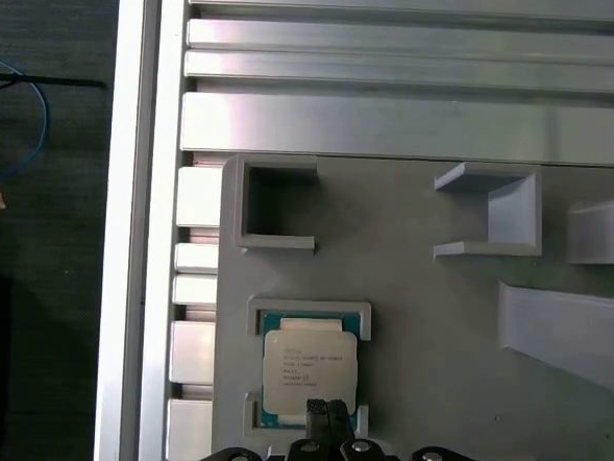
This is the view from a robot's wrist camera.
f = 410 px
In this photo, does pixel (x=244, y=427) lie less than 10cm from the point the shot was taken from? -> no
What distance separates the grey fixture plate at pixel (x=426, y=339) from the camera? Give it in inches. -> The depth is 8.0in.
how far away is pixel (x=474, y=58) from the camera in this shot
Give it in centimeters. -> I'd estimate 21.9cm.
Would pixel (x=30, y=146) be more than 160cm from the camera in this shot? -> no
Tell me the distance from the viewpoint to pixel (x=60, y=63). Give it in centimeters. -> Around 109.9cm.
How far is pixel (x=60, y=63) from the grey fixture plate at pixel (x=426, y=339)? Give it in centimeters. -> Just about 124.7cm.
